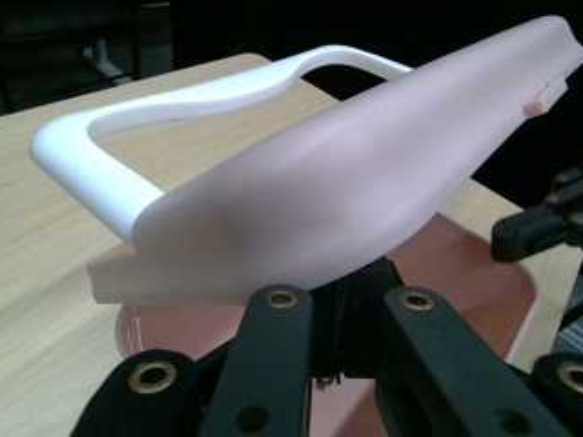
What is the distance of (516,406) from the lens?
48 millimetres

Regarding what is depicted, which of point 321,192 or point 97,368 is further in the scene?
point 97,368

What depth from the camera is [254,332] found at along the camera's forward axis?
6.3cm

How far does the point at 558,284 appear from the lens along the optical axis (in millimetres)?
438

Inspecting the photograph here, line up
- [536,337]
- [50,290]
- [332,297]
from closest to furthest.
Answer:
[332,297]
[50,290]
[536,337]

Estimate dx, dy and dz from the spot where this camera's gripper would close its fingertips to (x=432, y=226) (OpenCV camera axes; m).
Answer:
(0.095, -0.001, 0.180)

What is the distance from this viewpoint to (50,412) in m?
0.259

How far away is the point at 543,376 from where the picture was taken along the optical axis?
0.183ft

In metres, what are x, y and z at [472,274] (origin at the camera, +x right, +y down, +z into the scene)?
(0.132, 0.040, 0.286)

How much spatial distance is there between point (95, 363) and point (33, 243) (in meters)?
0.133

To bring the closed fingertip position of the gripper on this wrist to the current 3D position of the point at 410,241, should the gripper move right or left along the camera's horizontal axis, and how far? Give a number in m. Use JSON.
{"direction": "right", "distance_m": 0.084}

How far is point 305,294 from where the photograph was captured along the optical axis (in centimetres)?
7.3

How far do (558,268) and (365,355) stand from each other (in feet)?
1.567

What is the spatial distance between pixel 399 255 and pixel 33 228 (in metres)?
0.325

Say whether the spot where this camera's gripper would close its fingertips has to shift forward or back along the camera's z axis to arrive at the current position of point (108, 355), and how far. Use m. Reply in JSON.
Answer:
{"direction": "forward", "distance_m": 0.179}

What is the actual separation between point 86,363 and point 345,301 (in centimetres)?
27.2

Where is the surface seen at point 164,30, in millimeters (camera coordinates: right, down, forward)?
(-697, -1038, 2169)

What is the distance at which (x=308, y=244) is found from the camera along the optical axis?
74 millimetres

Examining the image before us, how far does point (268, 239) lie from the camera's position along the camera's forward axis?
0.246 feet

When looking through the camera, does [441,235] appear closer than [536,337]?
Yes

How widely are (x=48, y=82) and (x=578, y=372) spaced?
1.958 m

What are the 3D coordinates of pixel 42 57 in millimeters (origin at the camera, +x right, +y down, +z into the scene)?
(-1101, -714, 1741)

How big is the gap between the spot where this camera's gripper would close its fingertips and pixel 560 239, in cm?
19.3

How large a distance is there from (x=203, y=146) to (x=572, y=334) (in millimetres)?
1262

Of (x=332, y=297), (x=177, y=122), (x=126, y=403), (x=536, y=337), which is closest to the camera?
(x=126, y=403)

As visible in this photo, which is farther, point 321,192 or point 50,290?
point 50,290

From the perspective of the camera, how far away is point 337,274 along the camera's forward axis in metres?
0.077
